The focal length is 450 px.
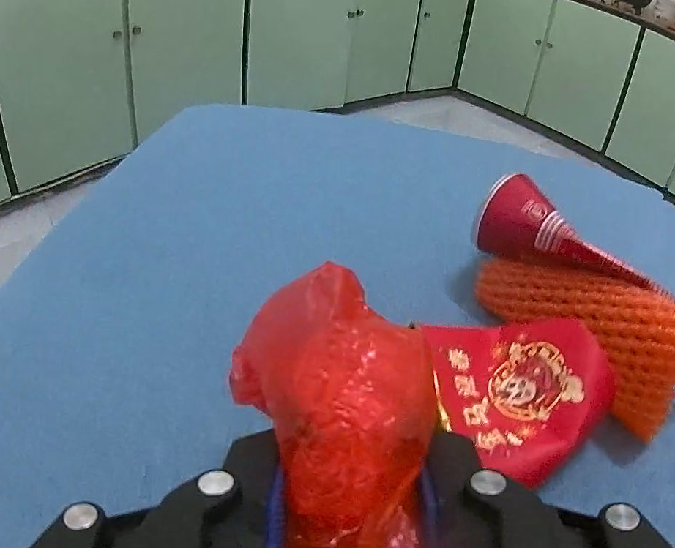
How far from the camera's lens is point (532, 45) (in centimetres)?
189.2

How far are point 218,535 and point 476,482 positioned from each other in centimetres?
4.7

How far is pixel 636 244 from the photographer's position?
31.8 centimetres

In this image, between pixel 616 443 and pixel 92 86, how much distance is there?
144.0 centimetres

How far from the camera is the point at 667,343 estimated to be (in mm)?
152

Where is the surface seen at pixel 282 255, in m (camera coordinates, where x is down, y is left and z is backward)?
(-0.011, 0.032, -0.265)

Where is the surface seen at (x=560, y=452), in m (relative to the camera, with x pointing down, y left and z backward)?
(0.066, -0.083, -0.143)

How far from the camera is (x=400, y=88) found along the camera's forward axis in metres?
2.05

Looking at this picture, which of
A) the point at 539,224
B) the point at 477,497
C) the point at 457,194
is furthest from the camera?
the point at 457,194

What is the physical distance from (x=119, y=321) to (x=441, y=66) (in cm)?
236.6

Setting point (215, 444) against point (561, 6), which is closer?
point (215, 444)

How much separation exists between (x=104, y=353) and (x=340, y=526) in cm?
16.5

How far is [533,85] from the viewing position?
1991 mm

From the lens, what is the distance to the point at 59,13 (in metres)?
0.92

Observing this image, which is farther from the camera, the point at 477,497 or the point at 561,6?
the point at 561,6

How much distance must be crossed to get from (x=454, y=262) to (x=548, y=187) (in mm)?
176

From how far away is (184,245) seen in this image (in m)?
0.27

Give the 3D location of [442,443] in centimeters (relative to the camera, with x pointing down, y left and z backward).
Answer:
(3.6, -2.2, -9.0)

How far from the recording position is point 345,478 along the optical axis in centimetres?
7.8

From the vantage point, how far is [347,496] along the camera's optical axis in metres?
0.08

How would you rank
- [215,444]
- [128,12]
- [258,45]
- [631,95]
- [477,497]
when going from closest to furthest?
1. [477,497]
2. [215,444]
3. [128,12]
4. [258,45]
5. [631,95]

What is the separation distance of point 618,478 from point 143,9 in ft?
4.82

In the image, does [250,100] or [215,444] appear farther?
[250,100]
